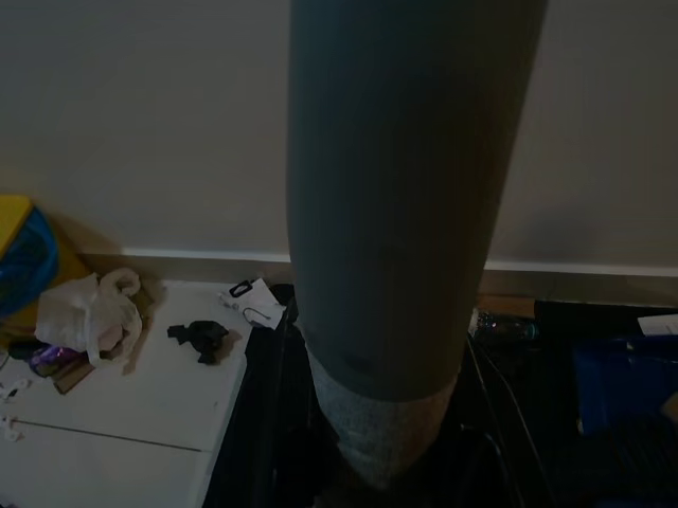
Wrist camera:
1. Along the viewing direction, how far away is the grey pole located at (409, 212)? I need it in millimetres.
About 54 mm.
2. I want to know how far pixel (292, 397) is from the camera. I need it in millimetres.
It's 63 mm away.
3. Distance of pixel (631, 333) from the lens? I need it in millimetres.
Around 735 mm.
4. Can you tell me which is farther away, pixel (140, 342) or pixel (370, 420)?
The more distant is pixel (140, 342).
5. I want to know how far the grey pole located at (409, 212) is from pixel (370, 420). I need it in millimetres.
About 30 mm.
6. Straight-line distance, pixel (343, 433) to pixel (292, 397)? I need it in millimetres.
approx 9 mm
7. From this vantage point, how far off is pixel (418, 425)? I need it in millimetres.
About 61 mm from the camera.
